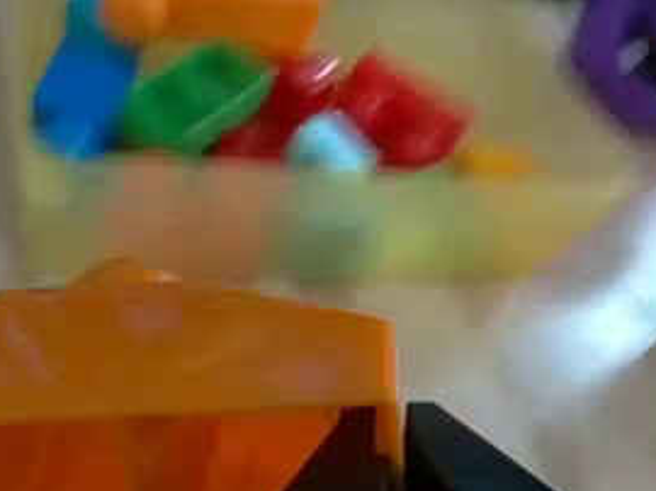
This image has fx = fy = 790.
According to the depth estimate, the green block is 0.321m from the camera.
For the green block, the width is 0.035m.
